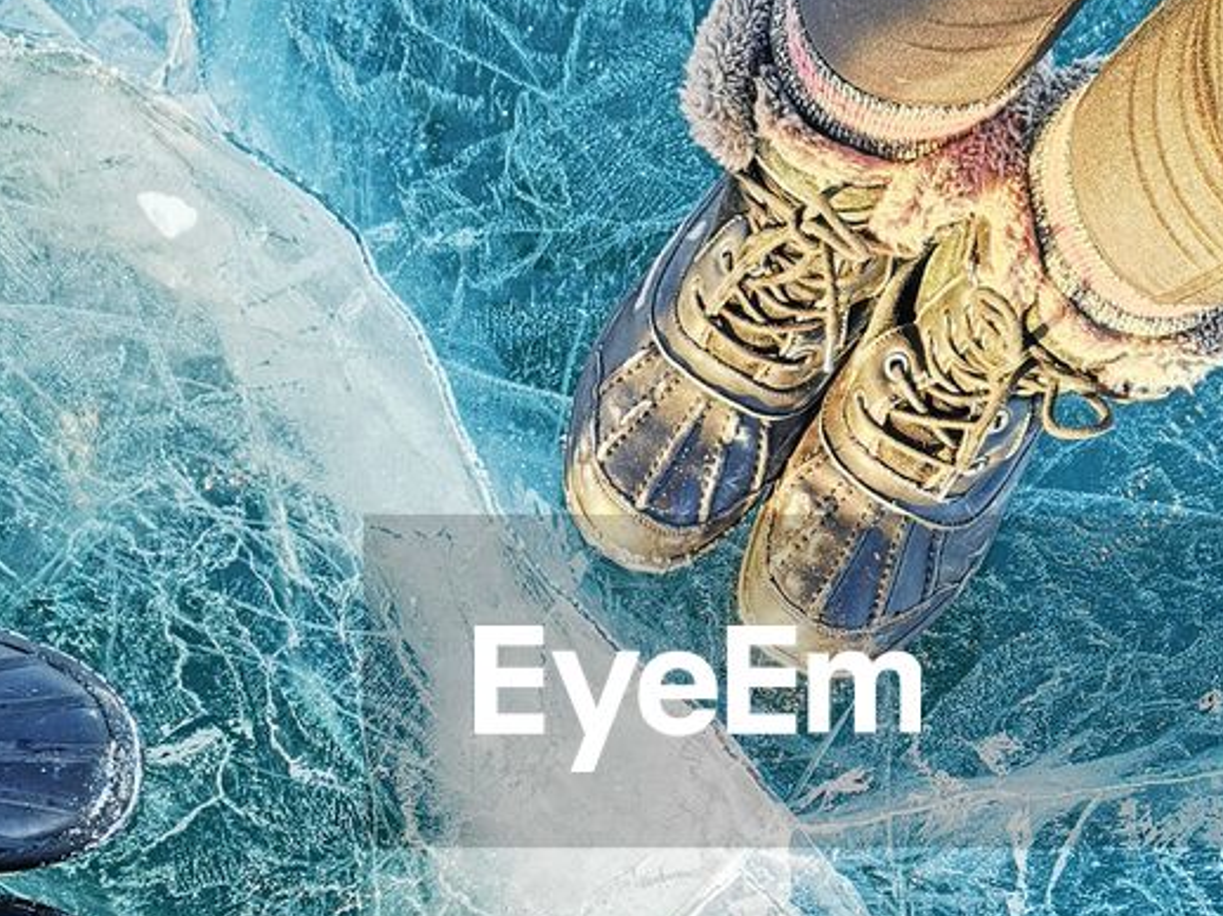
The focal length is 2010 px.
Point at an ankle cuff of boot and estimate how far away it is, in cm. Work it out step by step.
Pixel: (796, 86)
Edges: (695, 34), (933, 149)
Span in pixels = sqrt((933 - 695)^2 + (149 - 34)^2) = 264 px
Physical span ≈ 9.5 cm
Depth = focal length * physical span / span in pixels = 2010 * 9.5 / 264 = 72.3 cm
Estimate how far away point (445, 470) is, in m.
0.948
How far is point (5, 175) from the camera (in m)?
0.936
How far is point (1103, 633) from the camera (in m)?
0.949
